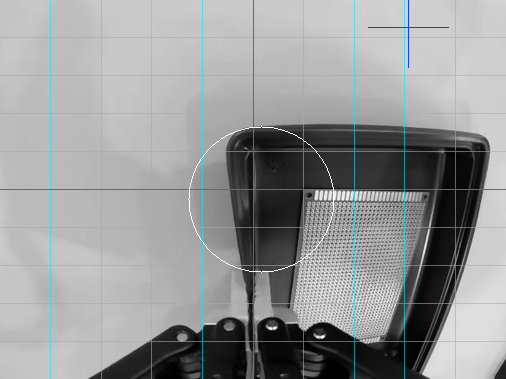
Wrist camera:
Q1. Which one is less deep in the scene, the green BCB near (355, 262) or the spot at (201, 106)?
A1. spot at (201, 106)

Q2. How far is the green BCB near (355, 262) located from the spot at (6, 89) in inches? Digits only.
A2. 8.9

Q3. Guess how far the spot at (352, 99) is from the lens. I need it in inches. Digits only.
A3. 5.9

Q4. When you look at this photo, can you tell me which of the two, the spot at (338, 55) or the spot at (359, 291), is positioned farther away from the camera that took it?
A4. spot at (359, 291)

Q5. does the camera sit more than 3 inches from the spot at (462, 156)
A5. Yep

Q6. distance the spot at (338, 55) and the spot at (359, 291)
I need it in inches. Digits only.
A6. 5.5

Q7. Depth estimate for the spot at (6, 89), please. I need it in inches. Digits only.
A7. 5.1

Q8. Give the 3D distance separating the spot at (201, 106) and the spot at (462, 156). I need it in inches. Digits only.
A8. 5.5

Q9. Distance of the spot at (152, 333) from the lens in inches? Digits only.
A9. 7.4

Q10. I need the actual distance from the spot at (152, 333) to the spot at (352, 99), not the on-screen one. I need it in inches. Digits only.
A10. 7.4

